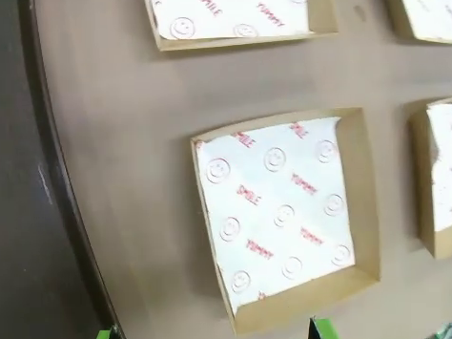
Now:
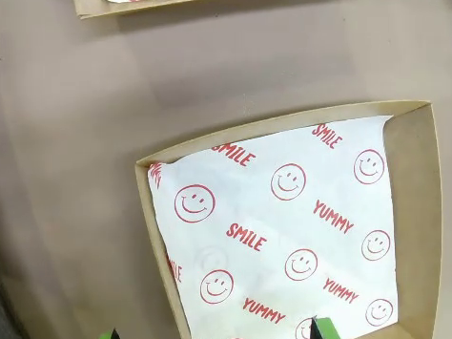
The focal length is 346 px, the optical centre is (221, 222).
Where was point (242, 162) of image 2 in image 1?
[247, 145]
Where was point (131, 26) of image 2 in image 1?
[178, 56]
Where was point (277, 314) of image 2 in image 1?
[269, 253]
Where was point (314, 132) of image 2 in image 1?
[291, 127]
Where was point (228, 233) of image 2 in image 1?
[238, 192]
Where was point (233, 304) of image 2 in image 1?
[239, 243]
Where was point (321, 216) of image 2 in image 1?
[296, 183]
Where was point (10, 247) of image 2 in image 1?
[82, 202]
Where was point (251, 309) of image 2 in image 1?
[251, 248]
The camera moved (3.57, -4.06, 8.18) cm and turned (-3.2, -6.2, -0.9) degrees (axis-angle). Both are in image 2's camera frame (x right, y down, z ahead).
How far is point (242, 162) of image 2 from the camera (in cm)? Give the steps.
Same point in image 1: (247, 145)
Lens distortion: small
Without the rotation = (247, 145) rotated by (3.2, 6.2, 0.9) degrees = (287, 124)
Shift in x = 287 - 242 = 45 px
Pixels from centre = 287 - 221 = 66 px
Depth = (focal length * move right - pixels from centre * move ahead) / shift = (346 * 3.57 - 66 * 8.18) / 45 = (1235.22 - 539.88) / 45 = 695.34 / 45 = 15.5 cm
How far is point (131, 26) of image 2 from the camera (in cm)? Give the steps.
Same point in image 1: (178, 56)
Lens distortion: too large to triangulate
Depth by eye ~ 13.4 cm
